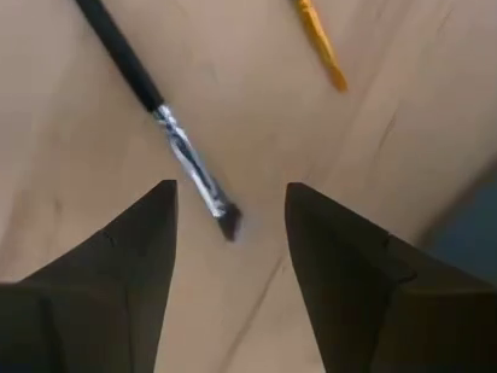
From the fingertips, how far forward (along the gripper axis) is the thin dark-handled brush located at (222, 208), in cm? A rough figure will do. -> 2
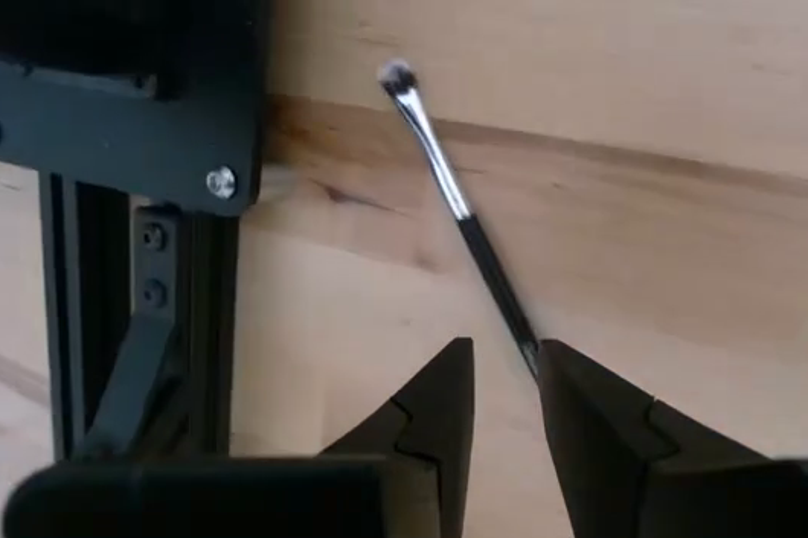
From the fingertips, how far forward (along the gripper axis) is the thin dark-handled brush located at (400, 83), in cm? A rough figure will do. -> 6
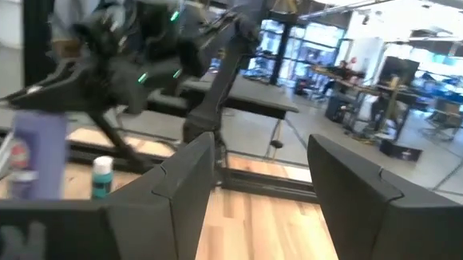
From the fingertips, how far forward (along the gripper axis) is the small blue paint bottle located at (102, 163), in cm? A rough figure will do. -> 29
